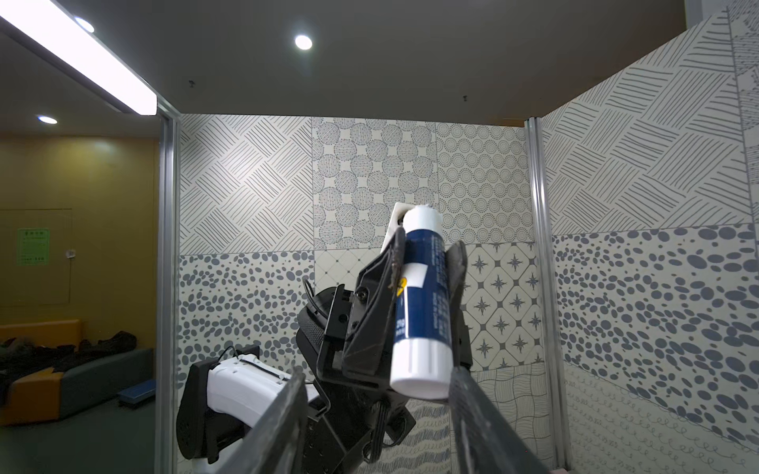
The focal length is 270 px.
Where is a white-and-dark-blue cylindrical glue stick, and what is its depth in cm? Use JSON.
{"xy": [423, 354], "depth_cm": 10.4}
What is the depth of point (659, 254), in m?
0.536
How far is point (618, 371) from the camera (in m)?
0.620
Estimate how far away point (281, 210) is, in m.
0.686
